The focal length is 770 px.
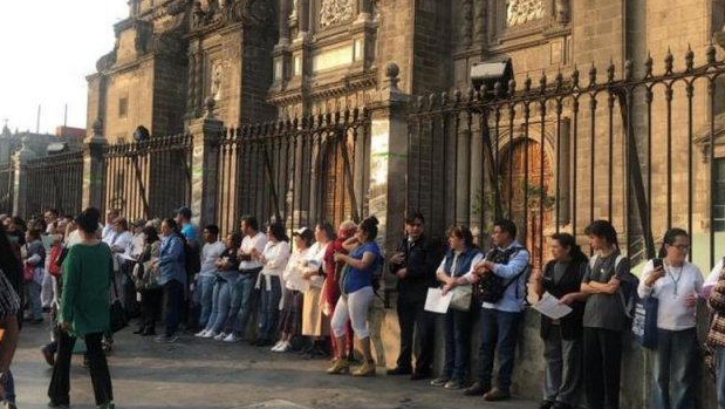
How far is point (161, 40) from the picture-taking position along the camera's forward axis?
29.3m

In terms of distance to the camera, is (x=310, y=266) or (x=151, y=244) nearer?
(x=310, y=266)

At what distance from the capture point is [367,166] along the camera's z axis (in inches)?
691

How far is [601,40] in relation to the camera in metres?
16.0

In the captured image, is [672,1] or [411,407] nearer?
[411,407]

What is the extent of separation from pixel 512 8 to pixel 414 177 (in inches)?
244

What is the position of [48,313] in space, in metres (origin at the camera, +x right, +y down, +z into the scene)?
(-5.53, 1.92, 13.48)

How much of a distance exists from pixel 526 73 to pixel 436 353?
439 inches

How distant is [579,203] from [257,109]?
13.2 metres

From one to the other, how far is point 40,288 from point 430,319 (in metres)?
7.51

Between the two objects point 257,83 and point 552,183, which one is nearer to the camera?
point 552,183

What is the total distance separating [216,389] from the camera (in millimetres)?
7712

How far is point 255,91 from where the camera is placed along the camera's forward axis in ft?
84.8

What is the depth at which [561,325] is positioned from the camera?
7.06 metres

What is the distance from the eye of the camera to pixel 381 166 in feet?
31.1

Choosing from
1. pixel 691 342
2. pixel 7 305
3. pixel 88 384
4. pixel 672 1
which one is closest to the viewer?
pixel 7 305

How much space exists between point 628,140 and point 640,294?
67.2 inches

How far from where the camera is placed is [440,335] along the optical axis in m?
8.50

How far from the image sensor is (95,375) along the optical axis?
6.64 metres

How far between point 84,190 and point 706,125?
1217 cm

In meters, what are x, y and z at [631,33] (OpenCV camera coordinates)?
(5.51, -3.50, 15.85)

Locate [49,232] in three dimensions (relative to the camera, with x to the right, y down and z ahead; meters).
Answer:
(-5.82, 0.52, 14.24)

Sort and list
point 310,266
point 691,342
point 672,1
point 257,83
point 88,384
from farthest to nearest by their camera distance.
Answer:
1. point 257,83
2. point 672,1
3. point 310,266
4. point 88,384
5. point 691,342
